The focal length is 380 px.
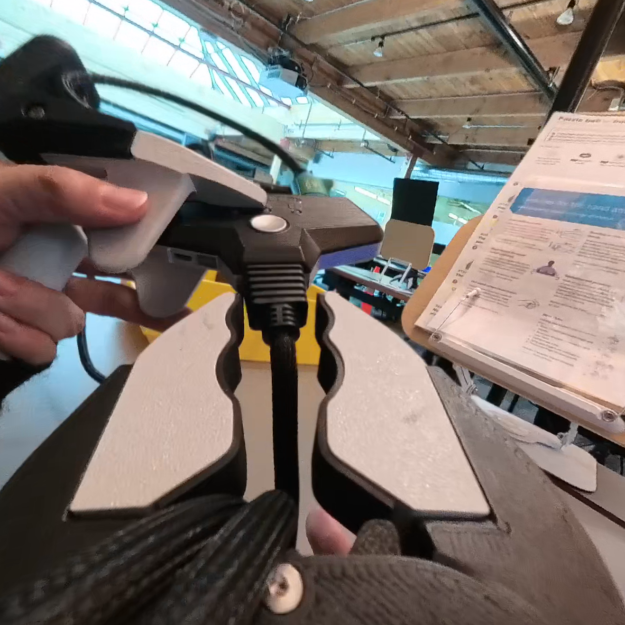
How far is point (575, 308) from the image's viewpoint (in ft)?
1.610

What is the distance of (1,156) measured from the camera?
146mm

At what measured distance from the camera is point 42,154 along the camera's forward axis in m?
0.145

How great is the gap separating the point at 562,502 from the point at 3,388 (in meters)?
0.183

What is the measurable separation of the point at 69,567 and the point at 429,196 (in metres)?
2.196

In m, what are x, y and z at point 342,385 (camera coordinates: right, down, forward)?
(0.006, 0.017, 0.088)

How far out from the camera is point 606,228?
0.523 metres

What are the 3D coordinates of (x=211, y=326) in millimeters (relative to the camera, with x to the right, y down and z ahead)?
(-29, 4, 105)

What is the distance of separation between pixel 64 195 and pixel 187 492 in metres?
0.119

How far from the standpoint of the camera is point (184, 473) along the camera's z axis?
0.216ft

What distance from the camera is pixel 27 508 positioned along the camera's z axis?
0.058 m

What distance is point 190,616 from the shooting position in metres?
0.045

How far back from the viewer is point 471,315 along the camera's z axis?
53.6 cm

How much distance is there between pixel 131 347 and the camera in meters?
0.437

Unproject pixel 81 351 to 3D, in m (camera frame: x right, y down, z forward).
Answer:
(-0.207, 0.034, 0.321)
